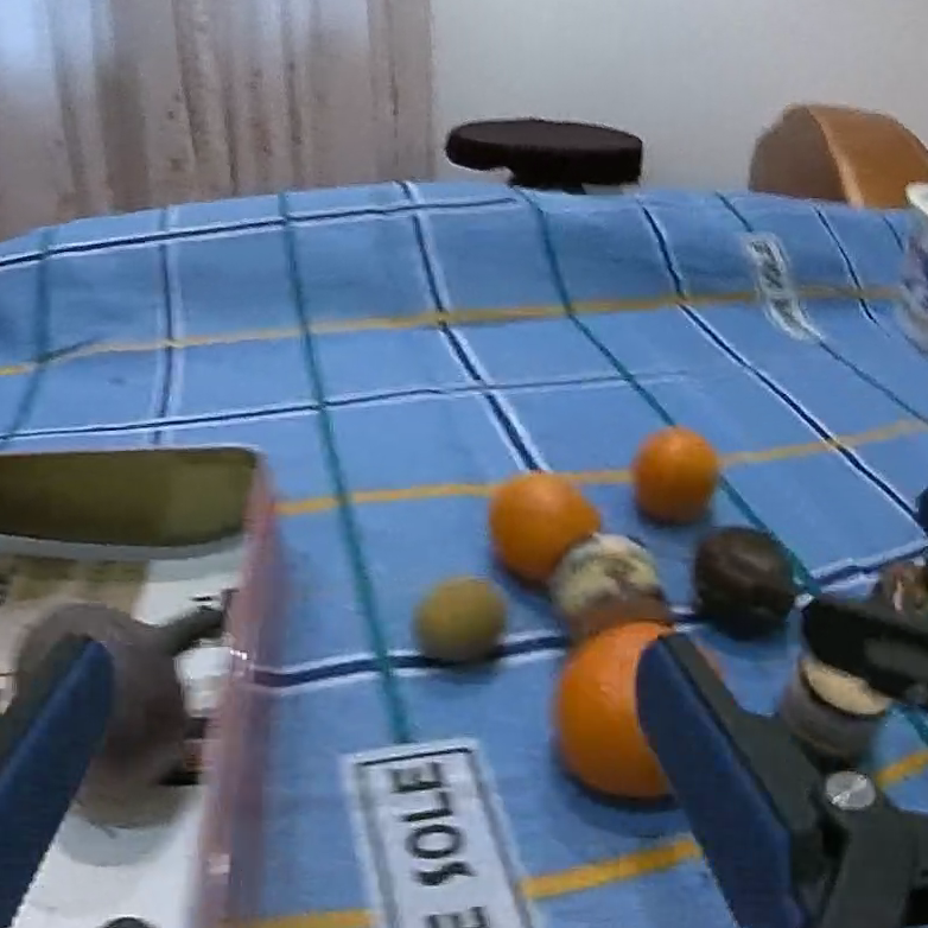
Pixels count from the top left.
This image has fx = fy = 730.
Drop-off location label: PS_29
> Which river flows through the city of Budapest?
The Danube flows through Budapest.
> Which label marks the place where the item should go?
The item should go to the location labelled PS_29.
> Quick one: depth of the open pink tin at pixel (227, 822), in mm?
It's 133 mm away.
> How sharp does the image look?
The image is rather soft and blurry, especially around the objects close to the camera.
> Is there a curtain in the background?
Yes, a pale curtain hangs at the back on the left.
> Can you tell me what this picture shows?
It shows a gripper over a table with a blue checked cloth, with several round fruit-like objects in the middle and an open pinkish container on the left.
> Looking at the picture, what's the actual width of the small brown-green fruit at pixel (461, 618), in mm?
Something like 28 mm.
